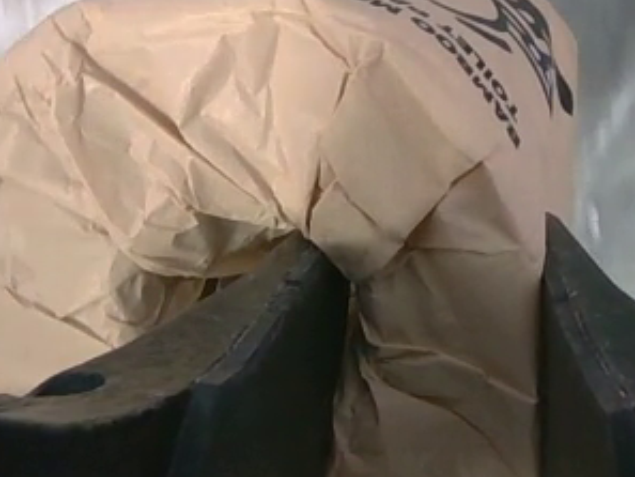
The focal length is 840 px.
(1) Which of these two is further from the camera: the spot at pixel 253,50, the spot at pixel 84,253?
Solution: spot at pixel 84,253
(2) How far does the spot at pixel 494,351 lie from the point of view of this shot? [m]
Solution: 0.120
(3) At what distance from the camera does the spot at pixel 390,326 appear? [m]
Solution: 0.122
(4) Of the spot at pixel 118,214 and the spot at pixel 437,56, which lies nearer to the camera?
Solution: spot at pixel 437,56
